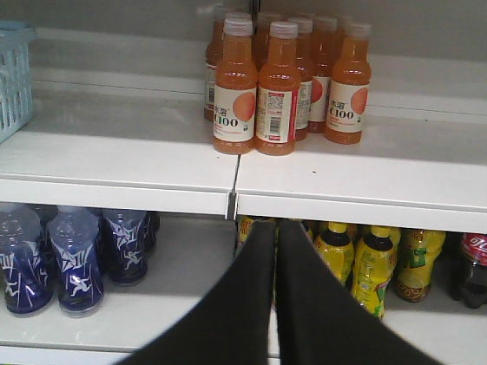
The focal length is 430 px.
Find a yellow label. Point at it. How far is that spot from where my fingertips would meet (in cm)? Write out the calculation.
Where the fingertips would meet: pixel (277, 252), depth ≈ 12.0 cm
Yellow label: pixel (373, 269), depth ≈ 68.3 cm
Ahead = object depth − fingertip depth = 68.3 − 12.0 = 56.3 cm
Right of the fingertips ≈ 15.3 cm
Down from the fingertips ≈ 16.7 cm
Distance = √(ahead² + right² + down²) = √(56.3² + 15.3² + 16.7²) = 60.7 cm
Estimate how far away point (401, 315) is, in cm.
78.1
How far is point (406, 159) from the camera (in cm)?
69.2
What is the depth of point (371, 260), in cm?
68.0
